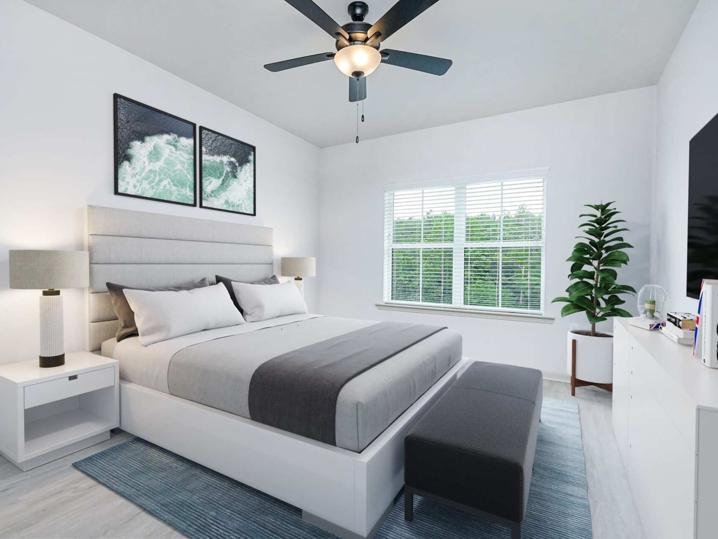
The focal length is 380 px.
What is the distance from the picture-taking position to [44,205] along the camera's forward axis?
241 centimetres

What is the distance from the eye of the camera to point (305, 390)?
166cm

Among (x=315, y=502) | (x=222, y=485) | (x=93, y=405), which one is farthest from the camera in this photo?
(x=93, y=405)

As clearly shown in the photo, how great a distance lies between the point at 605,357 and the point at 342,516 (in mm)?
2680

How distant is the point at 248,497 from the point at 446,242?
3299 mm

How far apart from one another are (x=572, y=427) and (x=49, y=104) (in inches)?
162

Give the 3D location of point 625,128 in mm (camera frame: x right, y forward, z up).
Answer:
(2409, 3464, 1275)

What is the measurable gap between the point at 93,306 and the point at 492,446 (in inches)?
104

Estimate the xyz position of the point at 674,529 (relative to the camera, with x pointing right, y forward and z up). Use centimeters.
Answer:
(95, 116, -78)

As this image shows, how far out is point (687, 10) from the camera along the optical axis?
7.76 ft

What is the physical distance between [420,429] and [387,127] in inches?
141

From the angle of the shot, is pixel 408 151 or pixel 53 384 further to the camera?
pixel 408 151

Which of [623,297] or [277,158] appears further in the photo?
[277,158]

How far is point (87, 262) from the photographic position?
2260 mm

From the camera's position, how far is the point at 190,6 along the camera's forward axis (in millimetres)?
2329

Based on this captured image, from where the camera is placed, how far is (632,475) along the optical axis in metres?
1.83

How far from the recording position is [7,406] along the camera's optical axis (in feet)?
6.51

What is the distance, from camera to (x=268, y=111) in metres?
3.94

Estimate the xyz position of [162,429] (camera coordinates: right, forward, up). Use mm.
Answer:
(-1121, 2122, -909)

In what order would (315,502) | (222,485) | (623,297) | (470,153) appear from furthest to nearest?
(470,153) > (623,297) > (222,485) > (315,502)

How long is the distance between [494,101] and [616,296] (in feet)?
6.80

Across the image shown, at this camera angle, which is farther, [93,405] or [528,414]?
[93,405]

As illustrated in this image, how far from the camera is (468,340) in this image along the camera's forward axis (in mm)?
4174
